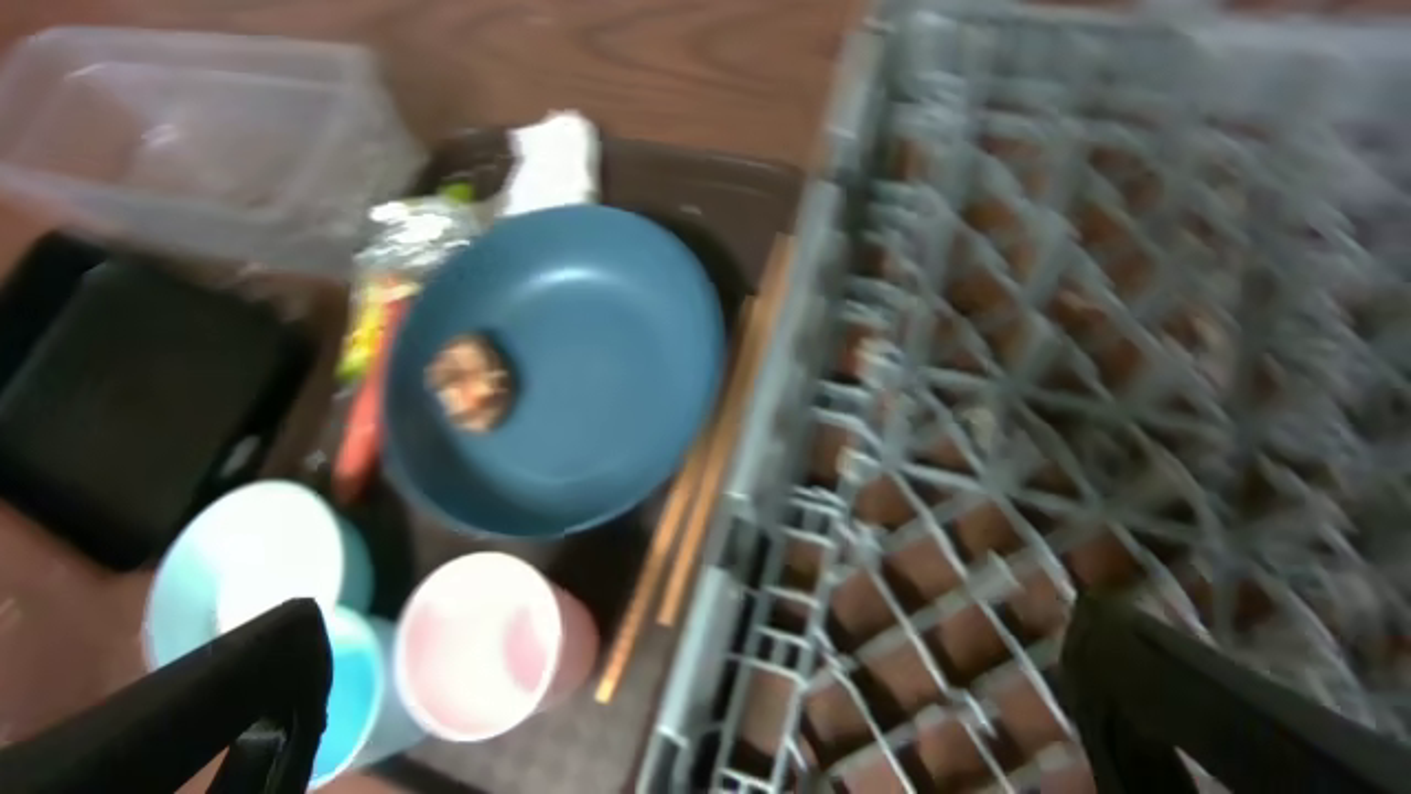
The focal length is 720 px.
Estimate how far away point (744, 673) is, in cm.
35.0
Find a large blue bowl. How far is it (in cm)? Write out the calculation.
Location: (585, 290)
Opposite edges: (527, 537), (582, 206)
Size in the image = sqrt((582 - 527)^2 + (537 - 206)^2) = 336 px
Actual size ≈ 19.6 cm
Distance = focal length * actual size / size in the image = 720 * 19.6 / 336 = 42.0 cm
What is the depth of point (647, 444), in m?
0.416
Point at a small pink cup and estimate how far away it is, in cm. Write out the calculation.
Location: (497, 631)
Opposite edges: (446, 565), (529, 716)
Size in the image = sqrt((529 - 446)^2 + (716 - 565)^2) = 172 px
Actual size ≈ 7.7 cm
Distance = focal length * actual size / size in the image = 720 * 7.7 / 172 = 32.2 cm
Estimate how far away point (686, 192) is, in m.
0.478
